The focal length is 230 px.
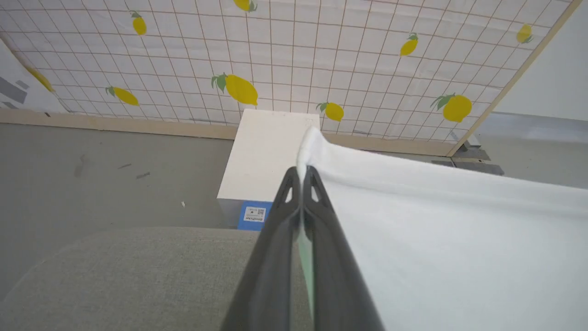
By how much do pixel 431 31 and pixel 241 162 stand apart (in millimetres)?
506

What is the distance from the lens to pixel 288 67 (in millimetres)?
554

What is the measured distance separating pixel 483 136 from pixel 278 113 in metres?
0.80

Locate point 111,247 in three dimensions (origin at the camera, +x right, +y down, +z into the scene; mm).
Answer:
(-176, 88, 214)

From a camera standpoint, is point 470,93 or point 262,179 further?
point 470,93

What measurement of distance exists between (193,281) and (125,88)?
2.126 ft

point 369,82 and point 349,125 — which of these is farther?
point 349,125

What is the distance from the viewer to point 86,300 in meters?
0.18

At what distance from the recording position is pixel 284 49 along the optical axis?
520 millimetres

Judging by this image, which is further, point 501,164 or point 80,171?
point 501,164

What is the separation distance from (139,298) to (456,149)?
884mm

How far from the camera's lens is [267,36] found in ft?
1.64

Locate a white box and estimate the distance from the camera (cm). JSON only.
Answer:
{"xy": [269, 151], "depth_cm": 56.3}

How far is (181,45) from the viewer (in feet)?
1.71

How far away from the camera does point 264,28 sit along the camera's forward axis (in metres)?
0.48

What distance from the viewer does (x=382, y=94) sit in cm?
59.5

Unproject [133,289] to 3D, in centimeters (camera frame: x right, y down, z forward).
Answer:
(-13.5, 11.3, 18.6)

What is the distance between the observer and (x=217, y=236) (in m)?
0.23
